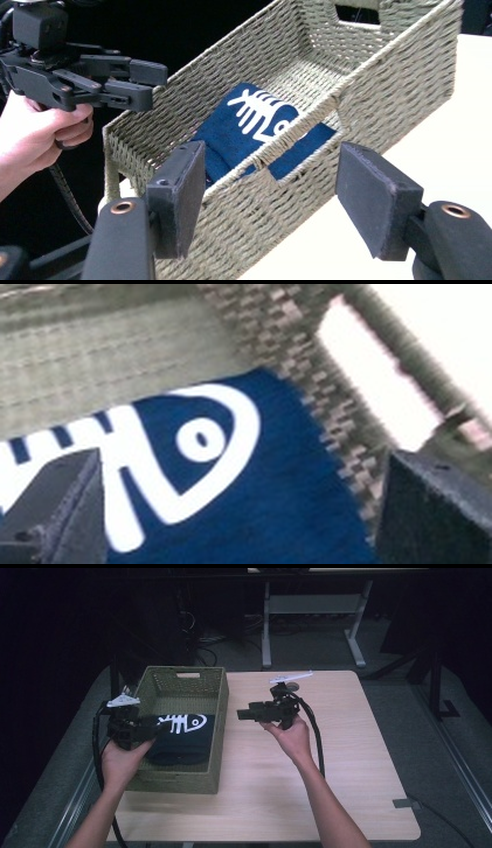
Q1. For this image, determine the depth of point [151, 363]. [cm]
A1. 34.0

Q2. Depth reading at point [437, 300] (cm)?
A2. 45.1

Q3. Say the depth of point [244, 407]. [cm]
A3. 26.9

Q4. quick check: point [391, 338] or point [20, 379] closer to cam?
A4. point [391, 338]

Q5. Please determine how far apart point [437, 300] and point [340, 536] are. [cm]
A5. 28.4

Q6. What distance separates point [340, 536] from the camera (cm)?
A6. 23.8

